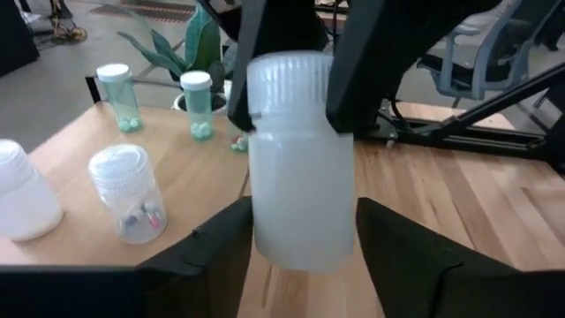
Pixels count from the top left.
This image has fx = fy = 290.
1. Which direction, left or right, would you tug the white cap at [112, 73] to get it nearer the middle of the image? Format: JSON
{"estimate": "right"}
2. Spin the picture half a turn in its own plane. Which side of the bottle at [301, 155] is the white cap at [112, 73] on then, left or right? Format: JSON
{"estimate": "right"}
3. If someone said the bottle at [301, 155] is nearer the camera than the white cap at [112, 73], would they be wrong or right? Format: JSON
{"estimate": "right"}
